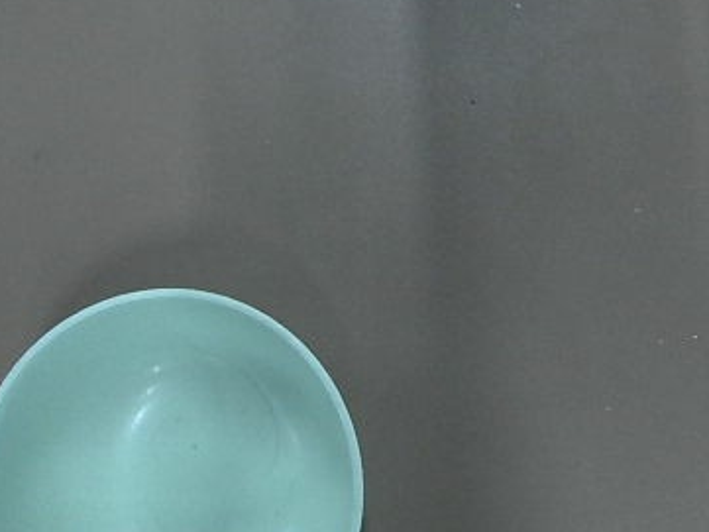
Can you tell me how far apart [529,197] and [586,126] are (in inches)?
1.43

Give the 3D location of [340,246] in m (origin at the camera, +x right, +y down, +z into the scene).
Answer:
(-0.005, -0.008, 0.364)

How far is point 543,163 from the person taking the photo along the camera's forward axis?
35.6 cm

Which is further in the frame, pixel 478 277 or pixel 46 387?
pixel 478 277

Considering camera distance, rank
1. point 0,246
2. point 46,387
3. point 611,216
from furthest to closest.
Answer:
point 0,246 > point 611,216 > point 46,387

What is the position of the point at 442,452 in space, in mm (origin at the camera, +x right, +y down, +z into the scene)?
(34, 72, 351)

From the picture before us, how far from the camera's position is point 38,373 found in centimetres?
32.3

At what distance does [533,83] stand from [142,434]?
0.681 feet

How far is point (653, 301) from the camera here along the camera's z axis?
13.58 inches

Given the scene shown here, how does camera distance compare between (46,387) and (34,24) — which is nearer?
(46,387)

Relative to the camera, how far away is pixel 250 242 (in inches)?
14.55

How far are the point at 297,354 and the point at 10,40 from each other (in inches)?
7.83

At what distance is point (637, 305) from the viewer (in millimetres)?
346

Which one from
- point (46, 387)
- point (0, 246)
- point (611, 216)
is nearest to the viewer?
point (46, 387)

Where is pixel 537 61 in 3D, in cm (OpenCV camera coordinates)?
(7.4, -8.2, 36.1)

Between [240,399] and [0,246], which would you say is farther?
[0,246]

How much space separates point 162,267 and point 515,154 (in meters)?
0.150

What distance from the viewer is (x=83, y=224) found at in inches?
14.97

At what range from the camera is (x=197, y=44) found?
1.252ft

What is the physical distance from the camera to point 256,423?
357 millimetres

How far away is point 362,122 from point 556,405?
0.136 m

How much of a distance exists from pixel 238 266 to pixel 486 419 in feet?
0.379

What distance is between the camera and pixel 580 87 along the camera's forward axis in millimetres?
357
